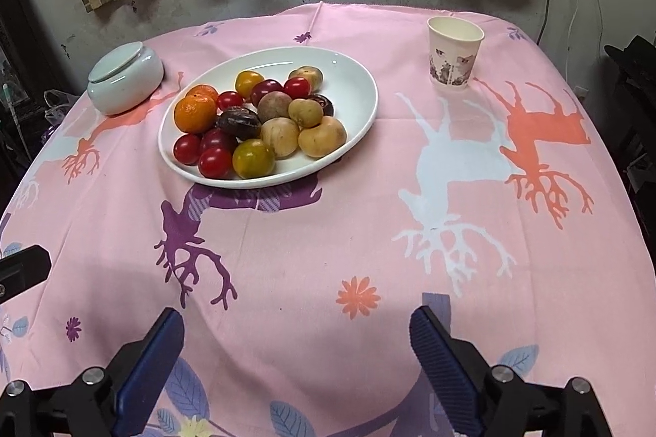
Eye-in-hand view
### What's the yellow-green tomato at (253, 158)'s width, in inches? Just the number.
1.5

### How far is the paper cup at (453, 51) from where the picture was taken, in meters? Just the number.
0.286

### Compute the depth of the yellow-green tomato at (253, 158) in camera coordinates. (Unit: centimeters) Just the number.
26.9

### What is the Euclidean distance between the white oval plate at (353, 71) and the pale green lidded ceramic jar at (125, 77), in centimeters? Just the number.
34.0

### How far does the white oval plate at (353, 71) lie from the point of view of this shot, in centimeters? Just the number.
34.4

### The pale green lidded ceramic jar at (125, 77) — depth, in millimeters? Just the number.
387

